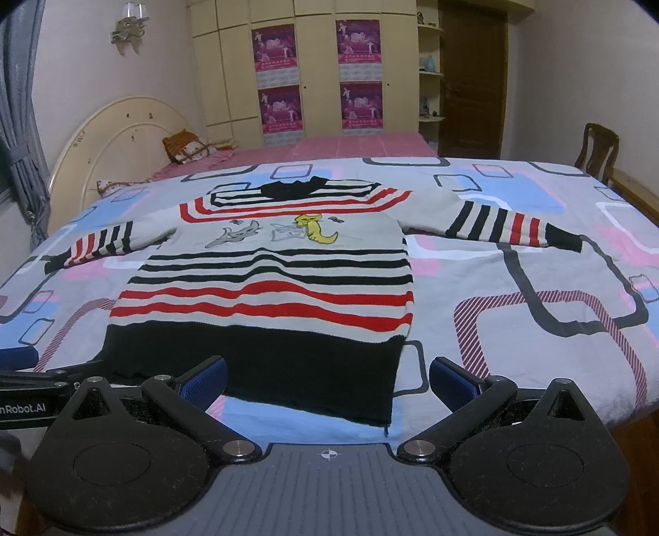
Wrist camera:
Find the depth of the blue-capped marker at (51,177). This image doesn't seem to have a blue-capped marker in it.
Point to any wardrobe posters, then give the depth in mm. (276,43), 2057 millimeters
